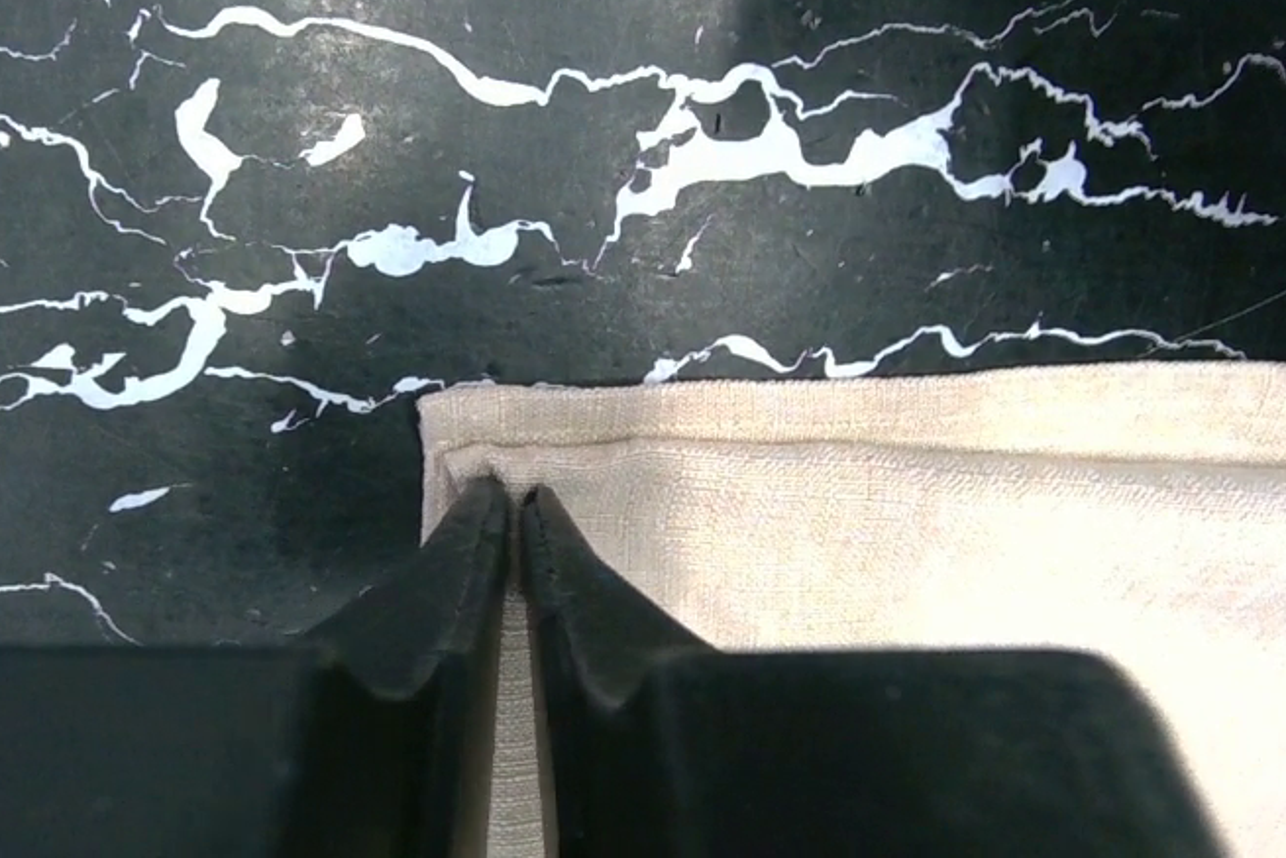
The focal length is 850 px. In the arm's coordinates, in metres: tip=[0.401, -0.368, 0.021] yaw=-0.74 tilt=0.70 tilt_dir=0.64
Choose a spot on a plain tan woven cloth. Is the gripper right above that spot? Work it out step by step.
Plain tan woven cloth: at (1114, 509)
Spot straight below the gripper: (507, 488)
Offset right in the image ≈ 0.113 m
Offset up in the image ≈ -0.005 m
Image right, in the arm's axes = (cos(yaw), sin(yaw)) = (cos(-0.74), sin(-0.74)) = (0.738, -0.674)
Image up, in the arm's axes = (-sin(yaw), cos(yaw)) = (0.674, 0.738)
Move = offset right × image right + offset up × image up = 0.113 × (0.738, -0.674) + (-0.005) × (0.674, 0.738) = (0.080, -0.080) m
Target = tip + move = (0.401, -0.368) + (0.080, -0.080) = (0.481, -0.448) m
Length of the move = √(0.080² + (-0.080)²) = 0.113 m
Lined up (within 0.02 m)? 0.113 ≥ 0.02, so no
